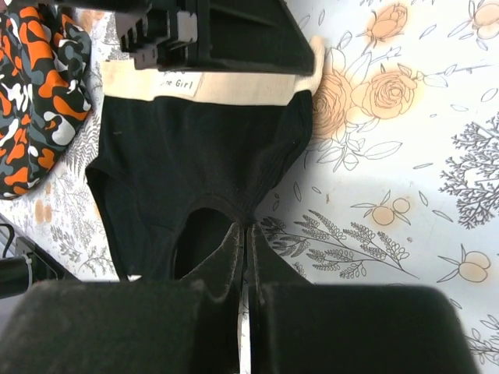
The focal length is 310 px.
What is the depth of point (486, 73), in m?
0.14
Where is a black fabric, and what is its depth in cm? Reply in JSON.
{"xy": [177, 157], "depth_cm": 27.0}
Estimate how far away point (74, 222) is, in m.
0.42
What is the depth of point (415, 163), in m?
0.16
